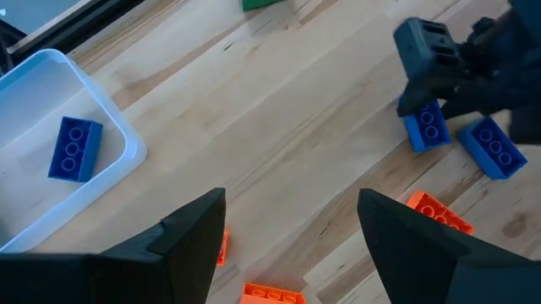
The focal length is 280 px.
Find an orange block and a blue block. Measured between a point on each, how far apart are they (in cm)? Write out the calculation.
Orange block: pixel (423, 203), depth ≈ 28.3 cm
Blue block: pixel (79, 133), depth ≈ 28.4 cm
Gap in the image plane ≈ 36.6 cm
Depth gap = 28.4 - 28.3 = 0.1 cm
Straight-line distance = √(gap in the image plane² + depth gap²) = √(36.6² + 0.1²) = 36.6 cm
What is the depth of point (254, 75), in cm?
31.2
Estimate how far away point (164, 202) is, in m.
0.293
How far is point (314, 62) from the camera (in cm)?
31.6
